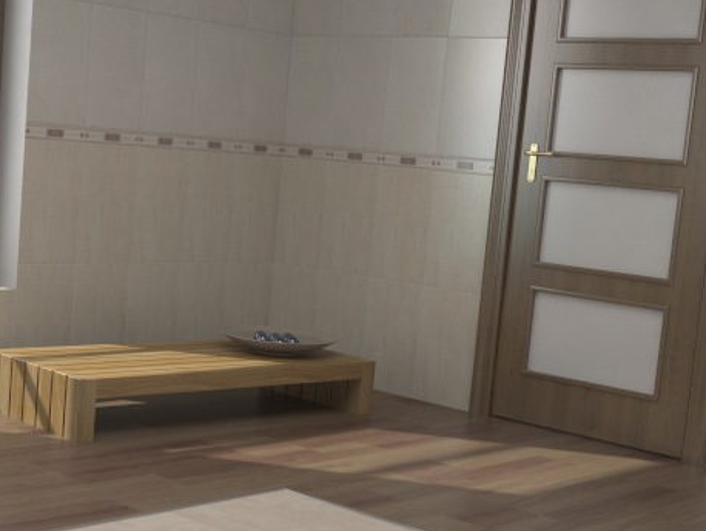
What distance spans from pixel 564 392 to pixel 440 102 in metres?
1.36

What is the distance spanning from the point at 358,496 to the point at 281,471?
339mm

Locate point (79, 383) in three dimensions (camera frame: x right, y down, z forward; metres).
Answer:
(-0.93, 0.40, 4.58)

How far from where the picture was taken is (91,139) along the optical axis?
5.65 meters

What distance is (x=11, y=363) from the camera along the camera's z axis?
4898 millimetres

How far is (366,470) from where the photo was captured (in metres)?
4.62

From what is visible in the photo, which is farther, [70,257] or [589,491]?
[70,257]

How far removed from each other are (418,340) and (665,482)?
148 cm

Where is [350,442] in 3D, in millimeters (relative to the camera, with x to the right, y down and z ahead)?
(-9, 652, 5036)

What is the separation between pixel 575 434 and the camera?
560cm

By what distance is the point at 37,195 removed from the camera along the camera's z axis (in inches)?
215

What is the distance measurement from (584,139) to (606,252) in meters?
0.46

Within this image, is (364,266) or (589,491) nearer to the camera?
(589,491)

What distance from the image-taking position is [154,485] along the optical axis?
4140mm

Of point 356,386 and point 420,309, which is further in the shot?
point 420,309

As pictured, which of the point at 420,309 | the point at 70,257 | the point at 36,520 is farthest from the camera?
the point at 420,309

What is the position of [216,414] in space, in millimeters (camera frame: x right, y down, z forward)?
(-534, 583, 5309)

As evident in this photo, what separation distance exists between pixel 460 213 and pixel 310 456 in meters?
1.57

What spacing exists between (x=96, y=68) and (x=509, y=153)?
1741 mm

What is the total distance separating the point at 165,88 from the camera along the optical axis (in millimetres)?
5938

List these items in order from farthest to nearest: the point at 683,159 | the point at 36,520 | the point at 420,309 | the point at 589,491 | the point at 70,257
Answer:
1. the point at 420,309
2. the point at 70,257
3. the point at 683,159
4. the point at 589,491
5. the point at 36,520

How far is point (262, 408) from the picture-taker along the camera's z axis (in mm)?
5524

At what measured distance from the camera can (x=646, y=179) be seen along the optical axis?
537 centimetres
